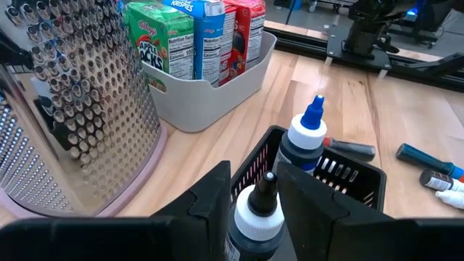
horizontal and vertical end effector correction for the small black-capped bottle at <255, 218>	0.00 meters to the right, 0.03 meters down
left or right from the fingertips to the blue-capped bottle at <304, 134>	Right
fingers to the blue-capped bottle at <304, 134> forward along the gripper's axis	0.06 meters
